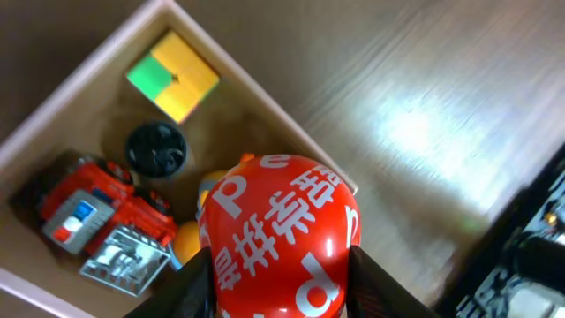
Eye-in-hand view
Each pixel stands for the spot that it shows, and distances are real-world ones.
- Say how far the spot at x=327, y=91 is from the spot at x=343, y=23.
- 2.9 inches.
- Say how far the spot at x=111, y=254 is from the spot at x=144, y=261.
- 0.9 inches.
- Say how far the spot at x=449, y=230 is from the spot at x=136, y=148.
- 15.8 inches.
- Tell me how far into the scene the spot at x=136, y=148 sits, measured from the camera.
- 9.6 inches.
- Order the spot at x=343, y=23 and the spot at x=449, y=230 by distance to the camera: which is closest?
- The spot at x=343, y=23.
